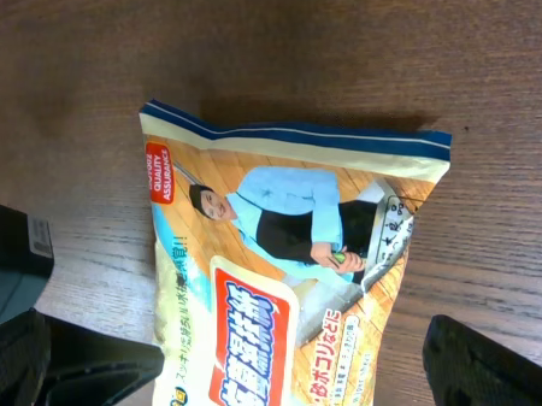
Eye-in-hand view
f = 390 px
Q: Please estimate the fingertips' distance from the packet. (Unit: cm) No need to be exact. Answer in JSON.
A: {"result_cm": 7}
